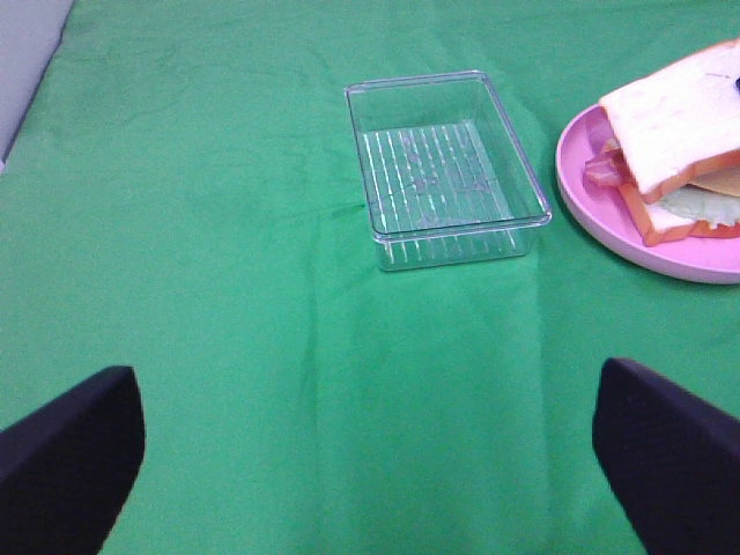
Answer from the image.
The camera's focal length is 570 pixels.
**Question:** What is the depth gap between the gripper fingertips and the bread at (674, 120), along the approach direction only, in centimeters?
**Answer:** Around 35.5 cm to go.

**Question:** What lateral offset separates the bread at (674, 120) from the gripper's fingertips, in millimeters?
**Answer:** 246 mm to the right, approximately.

